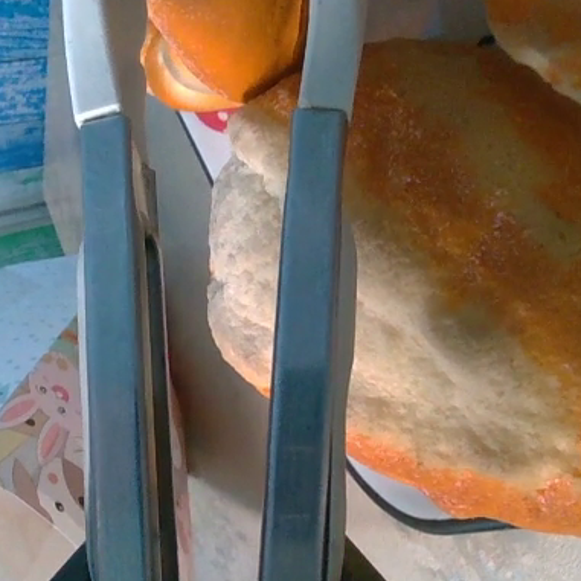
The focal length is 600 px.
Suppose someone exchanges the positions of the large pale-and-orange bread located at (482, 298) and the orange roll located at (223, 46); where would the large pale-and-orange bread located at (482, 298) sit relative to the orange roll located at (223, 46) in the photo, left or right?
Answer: Left.
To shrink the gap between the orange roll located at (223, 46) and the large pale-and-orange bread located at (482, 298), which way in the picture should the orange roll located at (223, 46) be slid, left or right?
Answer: Right.
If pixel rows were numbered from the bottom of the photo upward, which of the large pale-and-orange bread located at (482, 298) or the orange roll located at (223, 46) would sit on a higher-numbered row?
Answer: The orange roll.
